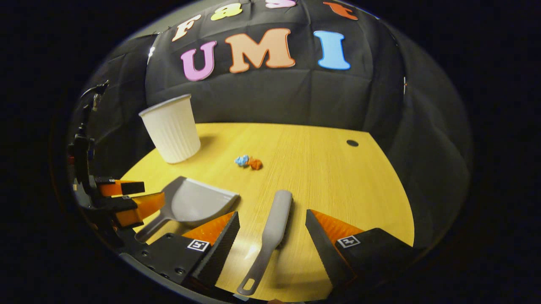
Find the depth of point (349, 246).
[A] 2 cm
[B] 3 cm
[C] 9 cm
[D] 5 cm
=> D
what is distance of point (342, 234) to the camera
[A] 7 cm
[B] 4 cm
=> A
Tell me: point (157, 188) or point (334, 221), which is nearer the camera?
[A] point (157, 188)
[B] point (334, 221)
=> B
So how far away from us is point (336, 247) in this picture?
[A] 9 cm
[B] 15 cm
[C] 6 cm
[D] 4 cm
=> C
